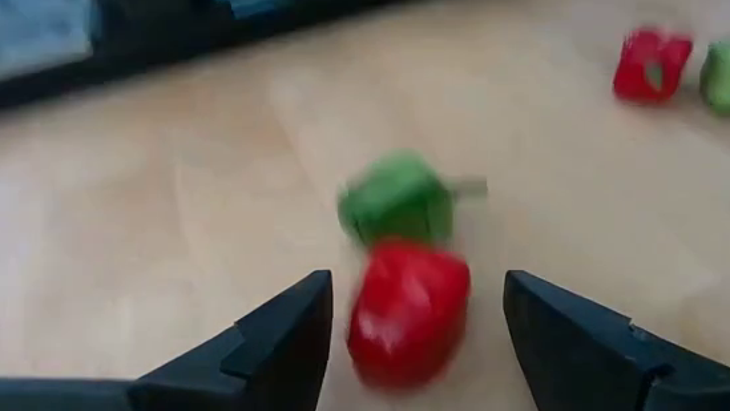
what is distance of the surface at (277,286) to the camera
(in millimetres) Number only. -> 127
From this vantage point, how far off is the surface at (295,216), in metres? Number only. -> 0.145
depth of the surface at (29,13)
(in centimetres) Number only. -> 21.4
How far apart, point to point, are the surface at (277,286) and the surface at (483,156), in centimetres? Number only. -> 8.5
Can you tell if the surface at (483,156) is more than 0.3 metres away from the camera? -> no
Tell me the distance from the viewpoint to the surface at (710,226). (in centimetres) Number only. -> 12.4
